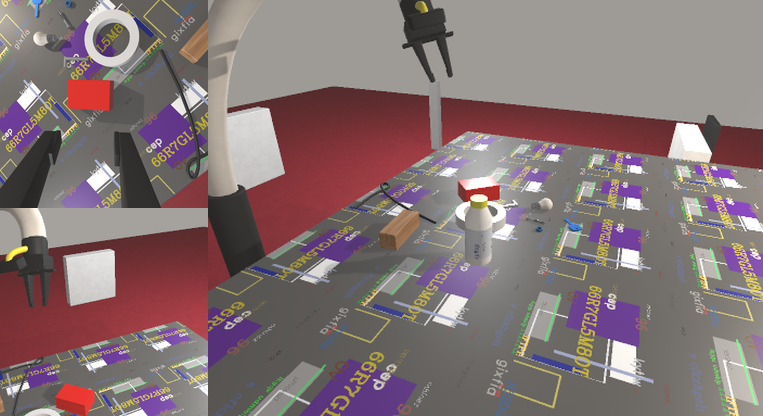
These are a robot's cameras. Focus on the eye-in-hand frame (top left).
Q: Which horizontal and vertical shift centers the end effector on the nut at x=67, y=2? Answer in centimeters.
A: left by 7.8 and up by 6.1
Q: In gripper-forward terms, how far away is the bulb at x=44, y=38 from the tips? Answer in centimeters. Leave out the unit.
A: 32.3
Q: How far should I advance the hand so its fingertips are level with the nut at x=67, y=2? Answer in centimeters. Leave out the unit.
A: 36.9
